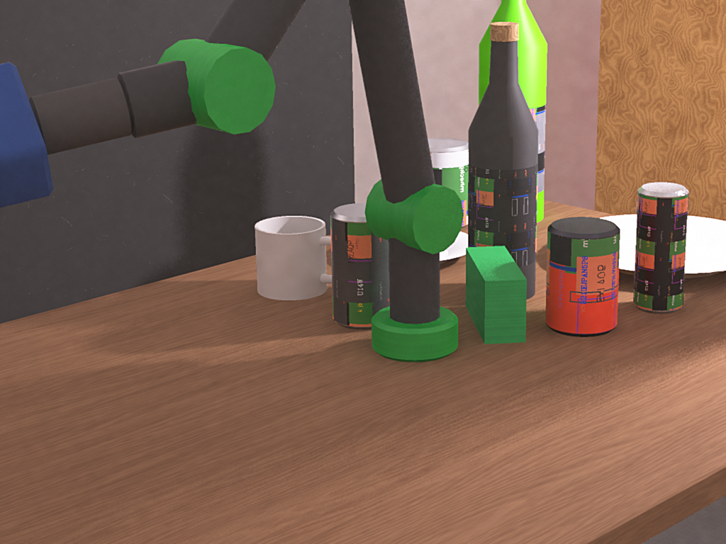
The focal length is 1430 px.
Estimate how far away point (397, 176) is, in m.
1.356
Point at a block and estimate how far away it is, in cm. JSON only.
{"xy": [495, 295], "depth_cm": 143.3}
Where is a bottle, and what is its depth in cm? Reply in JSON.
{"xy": [504, 161], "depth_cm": 152.7}
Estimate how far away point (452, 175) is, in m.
1.836
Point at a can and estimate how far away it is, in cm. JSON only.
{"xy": [357, 268], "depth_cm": 147.2}
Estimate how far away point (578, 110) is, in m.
4.376
